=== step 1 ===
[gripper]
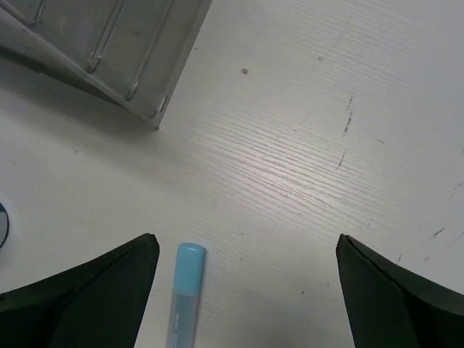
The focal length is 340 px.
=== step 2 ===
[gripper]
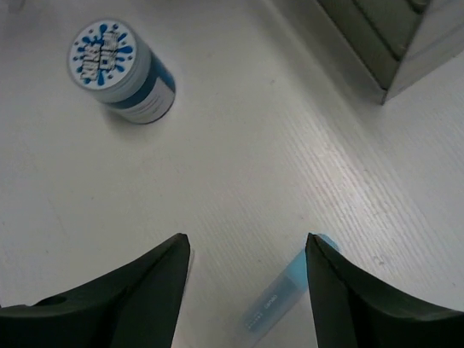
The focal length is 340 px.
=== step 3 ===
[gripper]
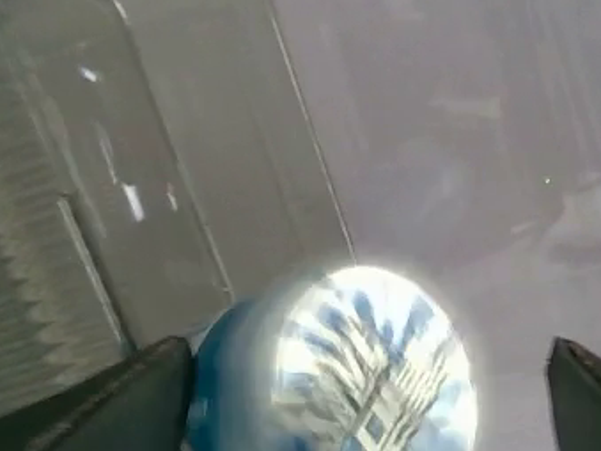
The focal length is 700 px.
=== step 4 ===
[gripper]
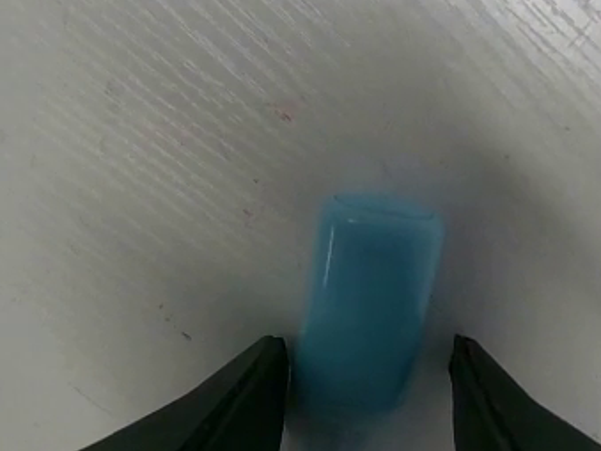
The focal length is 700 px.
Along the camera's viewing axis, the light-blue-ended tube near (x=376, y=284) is 13.4cm out.
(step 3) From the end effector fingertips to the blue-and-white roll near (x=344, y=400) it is 1.6cm.
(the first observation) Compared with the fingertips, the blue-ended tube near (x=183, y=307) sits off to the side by 6.4cm left.
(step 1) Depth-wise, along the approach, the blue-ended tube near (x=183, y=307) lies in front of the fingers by 3.8cm.
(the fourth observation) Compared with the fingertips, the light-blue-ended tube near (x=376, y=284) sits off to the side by 0.2cm right.
